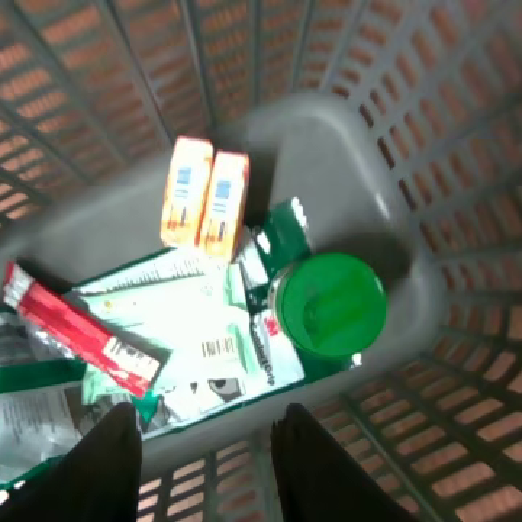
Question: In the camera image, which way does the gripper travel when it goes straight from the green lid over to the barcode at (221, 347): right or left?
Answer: Left.

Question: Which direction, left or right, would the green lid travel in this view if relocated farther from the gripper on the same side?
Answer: Right.

